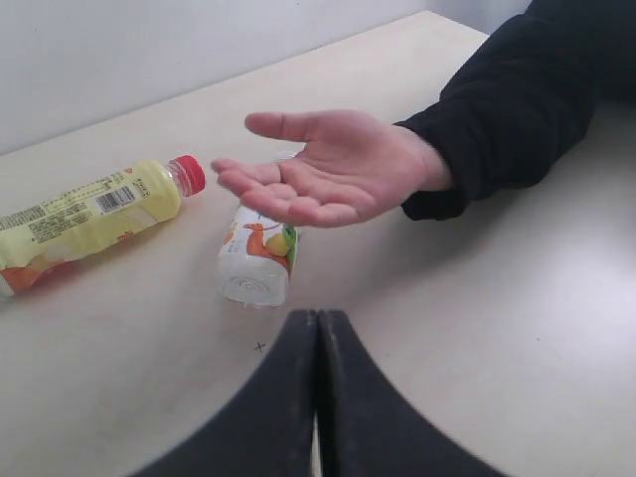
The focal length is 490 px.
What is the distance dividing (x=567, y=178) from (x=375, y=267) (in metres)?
0.291

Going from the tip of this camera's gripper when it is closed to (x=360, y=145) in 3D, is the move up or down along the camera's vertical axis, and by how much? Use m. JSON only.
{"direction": "up", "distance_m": 0.082}

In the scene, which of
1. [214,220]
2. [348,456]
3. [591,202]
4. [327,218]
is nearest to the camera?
[348,456]

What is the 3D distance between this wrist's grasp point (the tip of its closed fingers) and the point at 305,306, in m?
0.318

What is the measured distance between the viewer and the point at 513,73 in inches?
18.00

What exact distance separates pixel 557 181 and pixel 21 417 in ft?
1.907

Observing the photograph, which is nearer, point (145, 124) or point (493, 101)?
point (493, 101)

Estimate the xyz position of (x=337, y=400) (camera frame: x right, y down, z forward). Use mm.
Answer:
(3, 29, 78)

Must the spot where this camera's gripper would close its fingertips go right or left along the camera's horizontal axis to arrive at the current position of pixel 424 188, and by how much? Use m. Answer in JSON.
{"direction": "right", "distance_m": 0.082}

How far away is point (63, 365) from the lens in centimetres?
37.9

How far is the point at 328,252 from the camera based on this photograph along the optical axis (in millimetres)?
482

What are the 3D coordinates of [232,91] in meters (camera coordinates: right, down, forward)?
(-0.118, -0.175, 0.689)

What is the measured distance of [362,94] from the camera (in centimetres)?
70.6

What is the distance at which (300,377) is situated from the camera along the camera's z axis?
8.5cm

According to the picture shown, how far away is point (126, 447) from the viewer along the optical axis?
0.339 metres

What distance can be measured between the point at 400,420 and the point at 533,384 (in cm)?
37.5

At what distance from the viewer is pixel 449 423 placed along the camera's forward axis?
367 mm

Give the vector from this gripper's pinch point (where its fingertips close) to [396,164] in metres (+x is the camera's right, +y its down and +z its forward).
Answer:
(0.055, -0.068, 0.224)

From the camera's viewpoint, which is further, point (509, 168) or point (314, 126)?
point (509, 168)

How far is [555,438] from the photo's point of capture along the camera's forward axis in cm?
36.4

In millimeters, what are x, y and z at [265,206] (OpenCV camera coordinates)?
(-30, -6, 291)

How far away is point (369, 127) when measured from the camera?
34.5cm

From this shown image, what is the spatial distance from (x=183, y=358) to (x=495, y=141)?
0.309 metres

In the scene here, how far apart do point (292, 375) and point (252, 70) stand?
2.292 feet

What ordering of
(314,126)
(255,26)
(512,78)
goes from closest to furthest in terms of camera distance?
(314,126), (512,78), (255,26)

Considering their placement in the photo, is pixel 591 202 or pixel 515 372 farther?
pixel 591 202

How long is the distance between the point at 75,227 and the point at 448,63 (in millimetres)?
617
